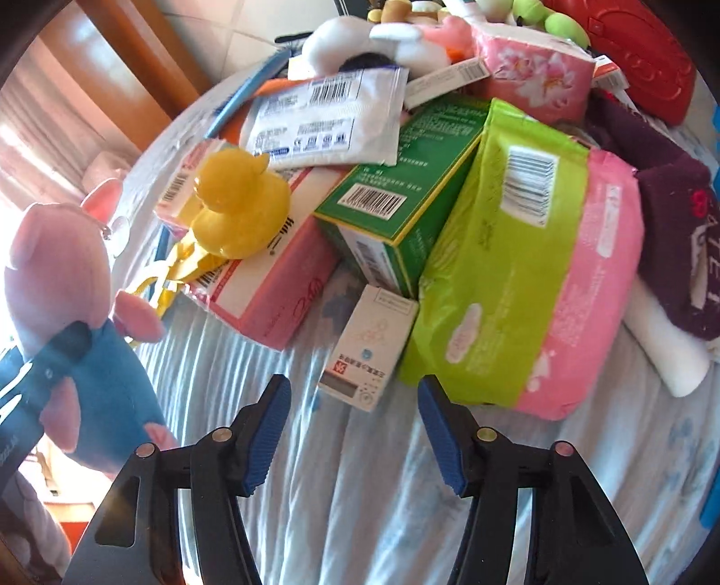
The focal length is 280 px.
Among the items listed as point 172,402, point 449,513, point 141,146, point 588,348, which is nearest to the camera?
point 588,348

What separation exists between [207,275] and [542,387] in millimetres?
192

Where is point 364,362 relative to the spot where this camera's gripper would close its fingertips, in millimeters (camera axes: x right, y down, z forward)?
(4, -10, 4)

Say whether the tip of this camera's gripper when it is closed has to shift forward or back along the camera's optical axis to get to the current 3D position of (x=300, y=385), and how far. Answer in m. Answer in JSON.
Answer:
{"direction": "forward", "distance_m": 0.038}

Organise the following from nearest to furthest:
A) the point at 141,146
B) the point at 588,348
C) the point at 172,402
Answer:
the point at 588,348 < the point at 172,402 < the point at 141,146

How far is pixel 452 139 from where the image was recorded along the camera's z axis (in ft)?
0.421

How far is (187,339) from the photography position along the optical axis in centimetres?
20.3

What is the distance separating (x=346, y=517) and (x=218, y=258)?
0.169 m

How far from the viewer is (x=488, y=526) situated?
0.135 ft

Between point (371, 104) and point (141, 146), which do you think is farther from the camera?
point (141, 146)

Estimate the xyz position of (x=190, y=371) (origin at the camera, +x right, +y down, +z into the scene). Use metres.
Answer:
(-0.132, 0.052, 0.192)

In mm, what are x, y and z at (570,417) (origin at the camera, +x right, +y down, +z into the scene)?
(127, 64, 117)

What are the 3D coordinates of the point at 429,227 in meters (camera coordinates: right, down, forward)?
(0.035, -0.038, 0.123)

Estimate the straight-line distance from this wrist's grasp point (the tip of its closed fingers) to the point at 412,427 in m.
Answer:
0.046

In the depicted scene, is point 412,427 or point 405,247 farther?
point 412,427

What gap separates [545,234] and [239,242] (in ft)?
0.484

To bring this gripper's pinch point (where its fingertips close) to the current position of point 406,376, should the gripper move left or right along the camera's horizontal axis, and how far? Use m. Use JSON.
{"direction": "right", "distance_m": 0.027}

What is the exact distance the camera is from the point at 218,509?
1.80 inches

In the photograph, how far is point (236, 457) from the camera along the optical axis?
0.220 ft

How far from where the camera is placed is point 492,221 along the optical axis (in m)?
0.118

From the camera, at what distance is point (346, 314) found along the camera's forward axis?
0.174 metres

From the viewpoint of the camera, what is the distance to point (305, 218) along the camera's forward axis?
14.6 cm

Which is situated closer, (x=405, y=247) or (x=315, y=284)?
(x=405, y=247)

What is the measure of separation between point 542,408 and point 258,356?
177 millimetres

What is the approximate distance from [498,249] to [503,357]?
0.169 feet

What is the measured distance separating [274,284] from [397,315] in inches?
2.59

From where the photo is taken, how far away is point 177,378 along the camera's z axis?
193 millimetres
